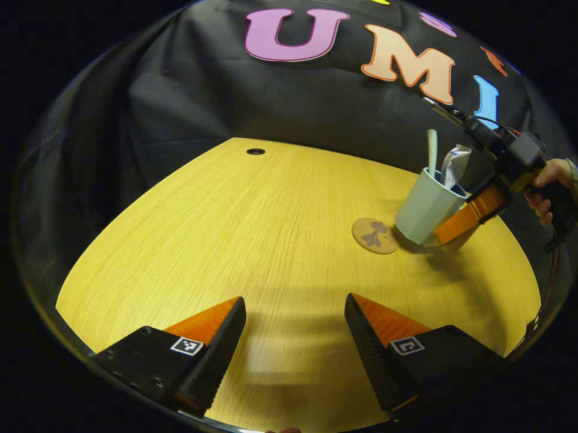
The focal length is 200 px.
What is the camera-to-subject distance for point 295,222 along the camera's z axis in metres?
0.294

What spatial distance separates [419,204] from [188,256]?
0.313 m

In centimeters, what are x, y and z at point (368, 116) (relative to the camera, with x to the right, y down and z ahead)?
(23.7, -34.9, 48.1)

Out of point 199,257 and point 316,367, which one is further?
point 199,257

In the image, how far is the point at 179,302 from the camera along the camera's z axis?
0.549 ft

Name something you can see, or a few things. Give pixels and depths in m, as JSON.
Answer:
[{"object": "round brown coaster", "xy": [374, 236], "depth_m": 0.283}, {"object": "pale cup", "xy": [424, 210], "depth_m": 0.207}, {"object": "pale toothbrush handle", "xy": [432, 150], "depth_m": 0.185}, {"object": "yellow wooden table", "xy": [249, 240], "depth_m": 0.256}]

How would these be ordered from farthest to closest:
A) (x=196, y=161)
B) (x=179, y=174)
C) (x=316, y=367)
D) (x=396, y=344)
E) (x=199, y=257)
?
1. (x=196, y=161)
2. (x=179, y=174)
3. (x=199, y=257)
4. (x=316, y=367)
5. (x=396, y=344)

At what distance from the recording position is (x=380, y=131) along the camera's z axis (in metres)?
0.503

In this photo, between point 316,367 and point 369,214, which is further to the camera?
point 369,214

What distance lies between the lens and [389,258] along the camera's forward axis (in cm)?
25.0

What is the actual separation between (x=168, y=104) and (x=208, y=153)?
0.274 meters

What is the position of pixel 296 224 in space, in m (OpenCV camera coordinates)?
(0.011, 0.014, 0.291)

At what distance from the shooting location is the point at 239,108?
51.6 centimetres

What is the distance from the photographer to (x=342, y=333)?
160 mm

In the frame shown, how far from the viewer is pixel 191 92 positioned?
43.6cm

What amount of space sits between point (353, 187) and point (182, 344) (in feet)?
1.396

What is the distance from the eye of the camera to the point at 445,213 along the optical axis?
0.186 meters

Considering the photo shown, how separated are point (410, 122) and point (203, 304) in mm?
710
